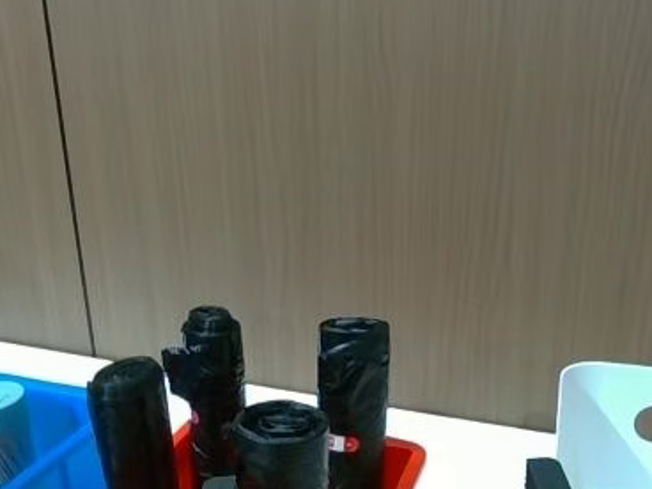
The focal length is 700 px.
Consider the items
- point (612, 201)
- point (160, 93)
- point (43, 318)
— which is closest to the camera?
point (612, 201)

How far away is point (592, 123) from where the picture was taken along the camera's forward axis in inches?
20.54

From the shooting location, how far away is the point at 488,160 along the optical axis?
56.1cm

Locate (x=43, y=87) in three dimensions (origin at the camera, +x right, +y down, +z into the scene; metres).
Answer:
(-0.271, -0.151, 0.692)

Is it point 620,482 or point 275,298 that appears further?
point 275,298

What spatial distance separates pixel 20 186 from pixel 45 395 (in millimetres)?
266

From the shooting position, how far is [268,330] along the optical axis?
683mm

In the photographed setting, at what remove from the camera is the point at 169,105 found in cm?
65.2

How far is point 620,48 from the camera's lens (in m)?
0.500

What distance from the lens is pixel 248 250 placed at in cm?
66.6

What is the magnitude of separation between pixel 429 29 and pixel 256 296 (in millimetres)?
294

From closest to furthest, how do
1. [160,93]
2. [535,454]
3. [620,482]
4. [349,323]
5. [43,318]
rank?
[349,323]
[620,482]
[535,454]
[160,93]
[43,318]

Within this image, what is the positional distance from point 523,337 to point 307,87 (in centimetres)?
28.3

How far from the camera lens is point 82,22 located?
2.160 feet

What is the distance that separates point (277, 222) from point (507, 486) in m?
0.303

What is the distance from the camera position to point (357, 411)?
43.2 cm

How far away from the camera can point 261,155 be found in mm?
633

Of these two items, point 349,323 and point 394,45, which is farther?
point 394,45

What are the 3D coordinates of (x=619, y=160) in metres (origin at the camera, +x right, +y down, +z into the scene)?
(0.224, -0.064, 0.522)

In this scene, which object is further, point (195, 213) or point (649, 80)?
point (195, 213)

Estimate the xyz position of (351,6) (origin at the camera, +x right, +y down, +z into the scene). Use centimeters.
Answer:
(2.1, -19.1, 56.7)

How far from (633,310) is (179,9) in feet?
1.515

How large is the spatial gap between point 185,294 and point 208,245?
0.062 meters
